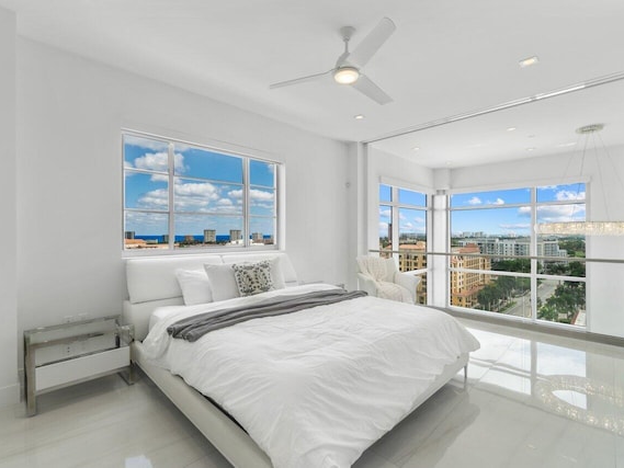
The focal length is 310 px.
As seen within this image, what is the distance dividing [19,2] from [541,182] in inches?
302

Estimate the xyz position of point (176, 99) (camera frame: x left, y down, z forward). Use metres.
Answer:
(1.46, -1.44, 3.32)

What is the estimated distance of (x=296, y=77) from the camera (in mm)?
3081

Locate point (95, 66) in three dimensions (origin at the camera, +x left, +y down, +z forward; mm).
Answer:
(1971, -1529, 2815)

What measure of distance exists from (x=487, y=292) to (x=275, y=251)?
308 cm

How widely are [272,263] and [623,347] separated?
3798mm

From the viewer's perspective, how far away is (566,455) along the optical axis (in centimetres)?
182

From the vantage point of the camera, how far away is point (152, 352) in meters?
2.24

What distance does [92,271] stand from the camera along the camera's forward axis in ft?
9.15

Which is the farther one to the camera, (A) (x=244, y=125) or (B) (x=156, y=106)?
(A) (x=244, y=125)

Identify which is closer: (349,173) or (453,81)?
(453,81)

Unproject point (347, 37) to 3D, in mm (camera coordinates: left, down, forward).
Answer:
(-268, -1517, 2433)

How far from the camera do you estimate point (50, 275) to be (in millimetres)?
2574

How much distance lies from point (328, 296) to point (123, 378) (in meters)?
1.92

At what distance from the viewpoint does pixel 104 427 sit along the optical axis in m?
1.99

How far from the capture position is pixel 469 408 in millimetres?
2290

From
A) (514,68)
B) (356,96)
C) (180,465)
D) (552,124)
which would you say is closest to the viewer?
(180,465)

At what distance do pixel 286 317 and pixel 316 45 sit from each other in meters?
2.20

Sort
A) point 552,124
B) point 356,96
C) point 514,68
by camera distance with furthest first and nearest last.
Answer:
1. point 552,124
2. point 356,96
3. point 514,68

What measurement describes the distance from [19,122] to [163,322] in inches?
77.6

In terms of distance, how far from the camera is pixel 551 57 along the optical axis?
2753 mm

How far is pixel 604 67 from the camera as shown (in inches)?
114

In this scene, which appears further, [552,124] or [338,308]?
[552,124]
